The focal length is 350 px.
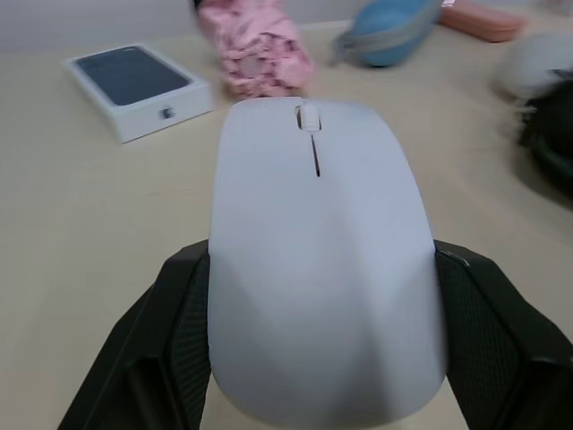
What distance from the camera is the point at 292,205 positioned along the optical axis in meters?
0.082

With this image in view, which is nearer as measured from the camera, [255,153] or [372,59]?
[255,153]

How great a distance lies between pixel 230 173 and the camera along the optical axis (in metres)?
0.090

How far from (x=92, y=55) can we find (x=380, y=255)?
17.34 inches

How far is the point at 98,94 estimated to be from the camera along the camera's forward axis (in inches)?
12.49

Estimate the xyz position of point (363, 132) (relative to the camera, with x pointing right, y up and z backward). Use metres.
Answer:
(0.022, 0.024, -0.102)

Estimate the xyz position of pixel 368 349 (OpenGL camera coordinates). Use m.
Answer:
(0.016, -0.026, -0.069)

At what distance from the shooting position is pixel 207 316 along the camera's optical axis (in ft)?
0.242

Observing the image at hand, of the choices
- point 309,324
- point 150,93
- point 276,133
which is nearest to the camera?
point 309,324

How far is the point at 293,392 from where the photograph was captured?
0.068 m

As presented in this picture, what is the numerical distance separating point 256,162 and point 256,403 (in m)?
0.056

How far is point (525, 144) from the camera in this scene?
0.252 metres

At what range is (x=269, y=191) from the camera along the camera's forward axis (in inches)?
3.34

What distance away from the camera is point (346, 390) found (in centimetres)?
6.8

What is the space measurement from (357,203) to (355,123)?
3.4 centimetres

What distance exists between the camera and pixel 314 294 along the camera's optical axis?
2.81 inches

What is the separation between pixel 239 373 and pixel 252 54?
308 millimetres

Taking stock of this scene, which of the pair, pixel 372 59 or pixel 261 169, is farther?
pixel 372 59

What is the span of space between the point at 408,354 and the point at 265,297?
3.1 centimetres

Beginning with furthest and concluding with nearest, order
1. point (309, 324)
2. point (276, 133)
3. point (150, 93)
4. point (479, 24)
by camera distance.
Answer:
point (479, 24) > point (150, 93) > point (276, 133) > point (309, 324)

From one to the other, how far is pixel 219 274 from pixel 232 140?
0.138 ft

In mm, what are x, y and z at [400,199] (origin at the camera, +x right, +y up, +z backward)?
(28, 4, -87)

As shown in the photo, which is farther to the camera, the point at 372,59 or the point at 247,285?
the point at 372,59
